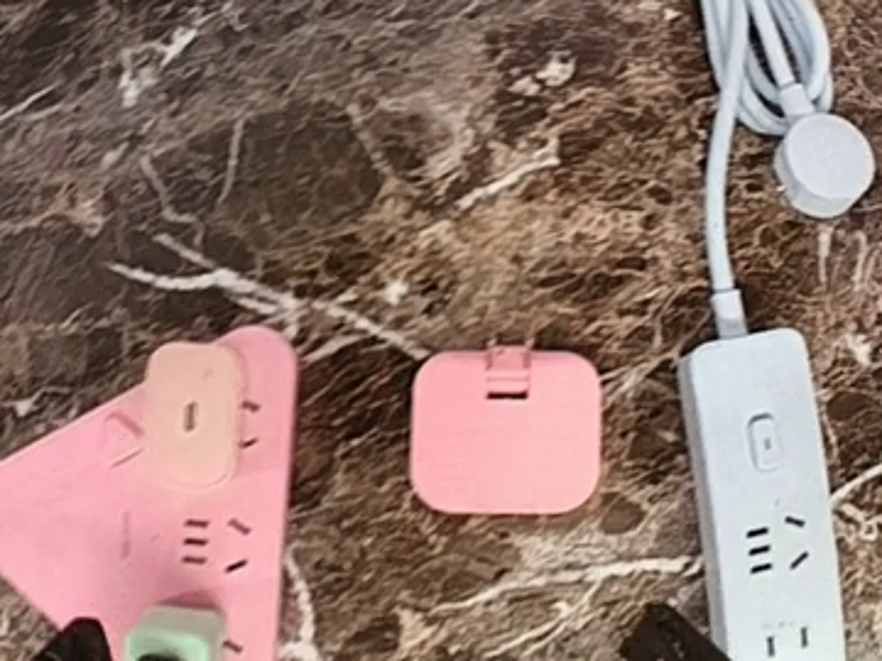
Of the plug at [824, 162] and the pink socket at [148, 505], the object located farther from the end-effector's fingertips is the plug.
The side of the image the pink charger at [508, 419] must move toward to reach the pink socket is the left.
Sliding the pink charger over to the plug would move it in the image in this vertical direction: up.
